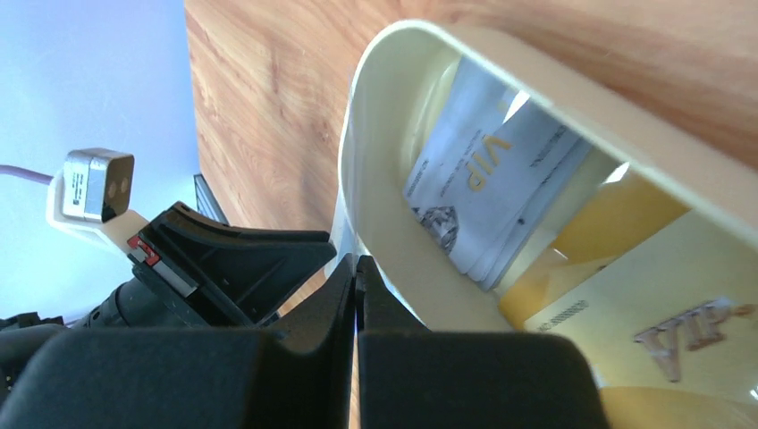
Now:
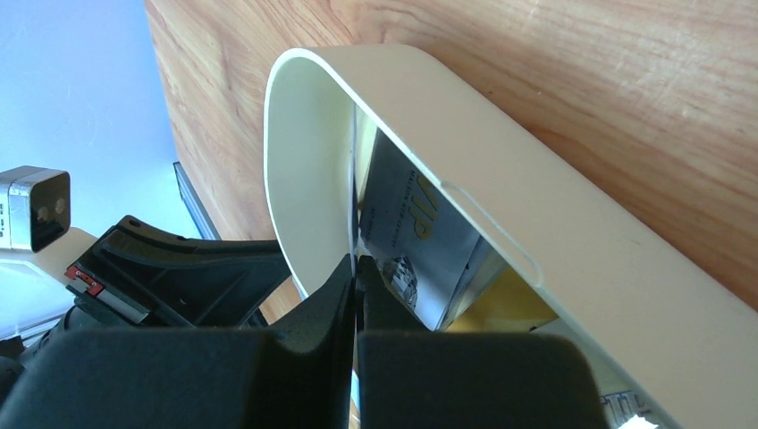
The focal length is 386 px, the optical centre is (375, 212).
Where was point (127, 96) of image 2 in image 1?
[159, 108]
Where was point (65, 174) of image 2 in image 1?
[132, 157]
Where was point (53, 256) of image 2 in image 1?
[117, 229]
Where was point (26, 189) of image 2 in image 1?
[104, 162]
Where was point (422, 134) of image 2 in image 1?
[520, 73]
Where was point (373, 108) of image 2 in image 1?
[478, 53]
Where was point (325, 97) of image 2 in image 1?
[402, 73]
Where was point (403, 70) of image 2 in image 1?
[488, 37]
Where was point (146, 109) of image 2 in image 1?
[174, 121]
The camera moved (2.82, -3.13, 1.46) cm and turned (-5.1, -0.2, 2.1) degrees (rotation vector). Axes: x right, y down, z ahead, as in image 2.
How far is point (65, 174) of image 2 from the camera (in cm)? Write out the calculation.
In image 1: (132, 157)
Lens distortion: small
With the camera's turn undone = (132, 157) rotated by (5.1, 0.2, -2.1) degrees = (128, 131)
Disparity in x = 128 - 65 = 63 px
Pixels from centre = 128 - 375 = -247 px
Depth = (focal length * move right - pixels from centre * move ahead) / disparity = (386 * 2.82 - (-247) * 1.46) / 63 = (1088.52 - (-360.62)) / 63 = 1449.14 / 63 = 23.0 cm
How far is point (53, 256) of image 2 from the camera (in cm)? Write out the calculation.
In image 1: (117, 229)
Lens distortion: small
With the camera's turn undone = (117, 229) rotated by (5.1, 0.2, -2.1) degrees = (119, 204)
Disparity in x = 119 - 53 = 66 px
Pixels from centre = 119 - 375 = -256 px
Depth = (focal length * move right - pixels from centre * move ahead) / disparity = (386 * 2.82 - (-256) * 1.46) / 66 = (1088.52 - (-373.76)) / 66 = 1462.28 / 66 = 22.2 cm
